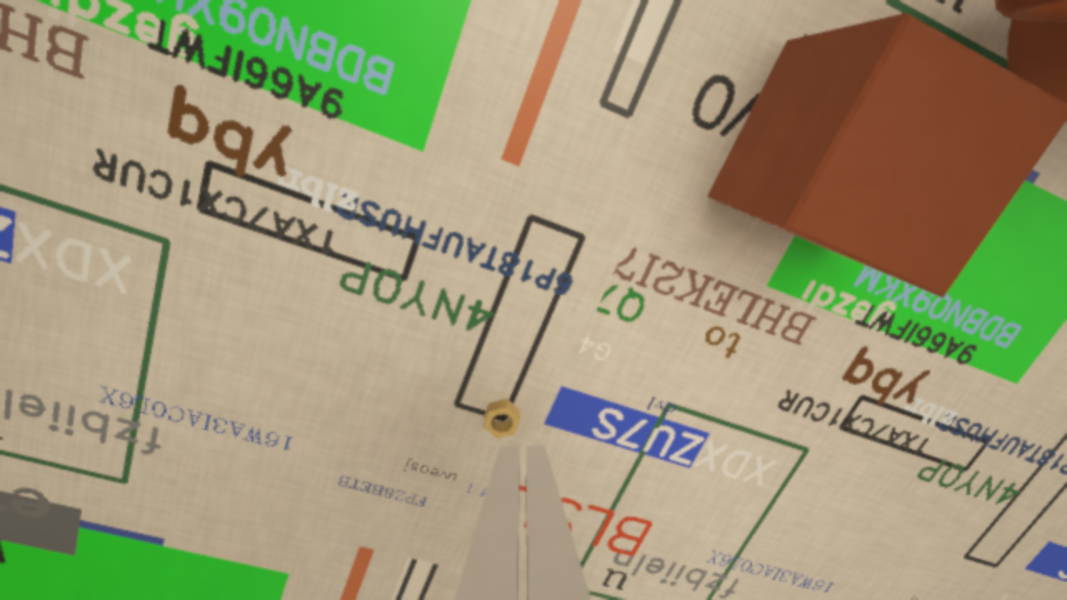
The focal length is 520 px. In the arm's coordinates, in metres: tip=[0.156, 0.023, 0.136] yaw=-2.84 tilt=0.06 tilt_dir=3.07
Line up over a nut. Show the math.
Nut: pixel (502, 427)
Spot straight below the gripper: (512, 351)
Gap right in the image ≈ -0.005 m
Gap up in the image ≈ -0.032 m
Image right, in the arm's axes = (cos(yaw), sin(yaw)) = (cos(-2.84), sin(-2.84)) = (-0.955, -0.297)
Image up, in the arm's axes = (-sin(yaw), cos(yaw)) = (0.297, -0.955)
Move = gap right × image right + gap up × image up = -0.005 × (-0.955, -0.297) + (-0.032) × (0.297, -0.955) = (-0.005, 0.032) m
New position = tip + move = (0.156, 0.023) + (-0.005, 0.032) = (0.151, 0.055) m
Distance to move = √((-0.005)² + 0.032²) = 0.032 m
Lined up before moving (within 0.02 m)? 0.032 ≥ 0.02, so no
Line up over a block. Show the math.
Block: pixel (889, 147)
Spot straight below the gripper: (512, 351)
Gap right in the image ≈ 0.092 m
Gap up in the image ≈ 0.080 m
Image right, in the arm's axes = (cos(yaw), sin(yaw)) = (cos(-2.84), sin(-2.84)) = (-0.955, -0.297)
Image up, in the arm's axes = (-sin(yaw), cos(yaw)) = (0.297, -0.955)
Move = gap right × image right + gap up × image up = 0.092 × (-0.955, -0.297) + 0.080 × (0.297, -0.955) = (-0.064, -0.104) m
New position = tip + move = (0.156, 0.023) + (-0.064, -0.104) = (0.092, -0.081) m
Distance to move = √((-0.064)² + (-0.104)²) = 0.122 m
Lined up before moving (within 0.02 m)? 0.122 ≥ 0.02, so no
